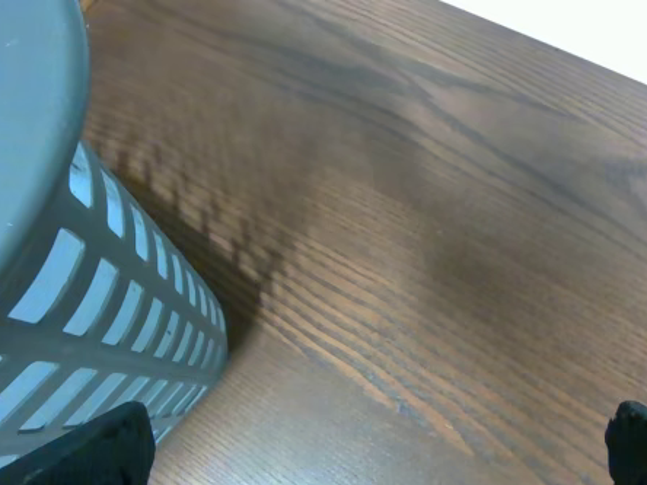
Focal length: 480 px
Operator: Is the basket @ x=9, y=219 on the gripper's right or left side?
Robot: left
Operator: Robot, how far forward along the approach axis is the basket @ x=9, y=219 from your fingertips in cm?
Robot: 2.3
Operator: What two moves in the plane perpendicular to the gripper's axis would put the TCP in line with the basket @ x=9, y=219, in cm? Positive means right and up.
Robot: (-7.8, 3.6)
